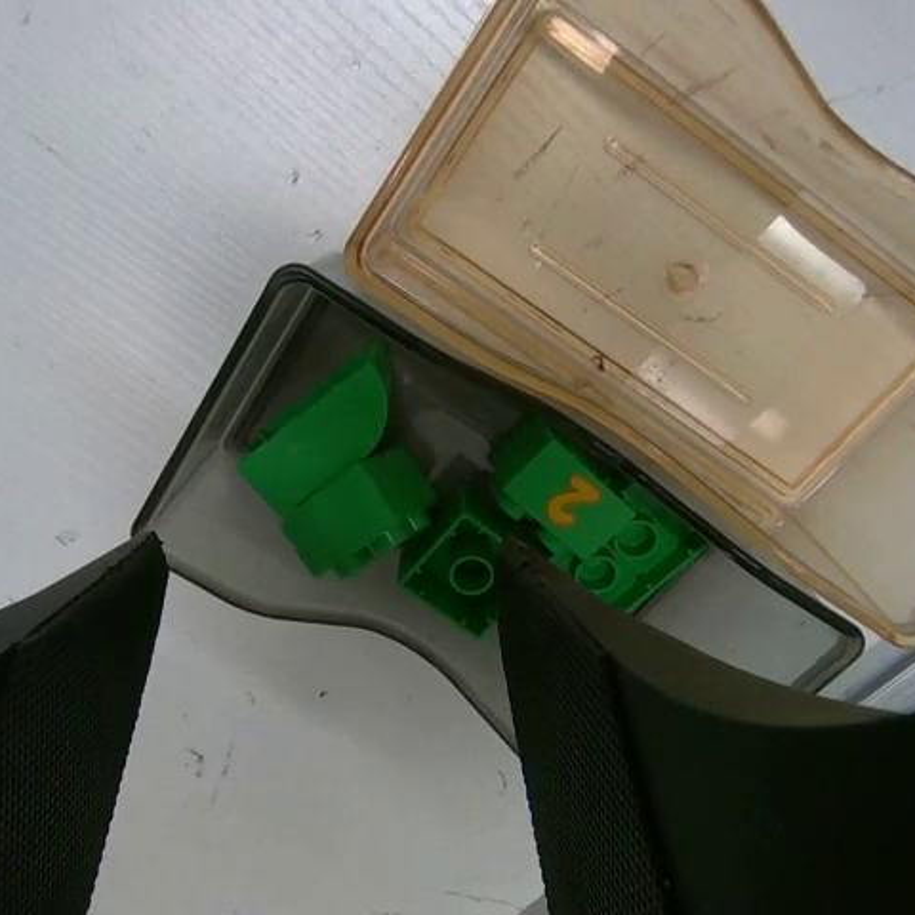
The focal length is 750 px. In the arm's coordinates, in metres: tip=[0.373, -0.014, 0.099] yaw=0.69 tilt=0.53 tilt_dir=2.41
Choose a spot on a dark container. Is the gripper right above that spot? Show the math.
Dark container: pixel (206, 515)
Where the gripper would land: (351, 463)
Offset right in the picture ≈ -0.037 m
Offset up in the picture ≈ -0.011 m
Picture right, in the arm's axes = (cos(yaw), sin(yaw)) = (cos(0.69), sin(0.69)) = (0.771, 0.637)
Picture up, in the arm's axes = (-sin(yaw), cos(yaw)) = (-0.637, 0.771)
Move = offset right × picture right + offset up × picture up = -0.037 × (0.771, 0.637) + (-0.011) × (-0.637, 0.771) = (-0.022, -0.032) m
New position = tip + move = (0.373, -0.014) + (-0.022, -0.032) = (0.351, -0.046) m
Length of the move = √((-0.022)² + (-0.032)²) = 0.039 m
Lined up (within 0.02 m)? 0.039 ≥ 0.02, so no
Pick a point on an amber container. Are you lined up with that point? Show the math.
Amber container: pixel (666, 284)
Where the gripper would land: (351, 463)
Offset right in the picture ≈ 0.085 m
Offset up in the picture ≈ 0.044 m
Picture right, in the arm's axes = (cos(yaw), sin(yaw)) = (cos(0.69), sin(0.69)) = (0.771, 0.637)
Picture up, in the arm's axes = (-sin(yaw), cos(yaw)) = (-0.637, 0.771)
Move = offset right × picture right + offset up × picture up = 0.085 × (0.771, 0.637) + 0.044 × (-0.637, 0.771) = (0.038, 0.088) m
New position = tip + move = (0.373, -0.014) + (0.038, 0.088) = (0.411, 0.074) m
Length of the move = √(0.038² + 0.088²) = 0.096 m
Lined up (within 0.02 m)? 0.096 ≥ 0.02, so no
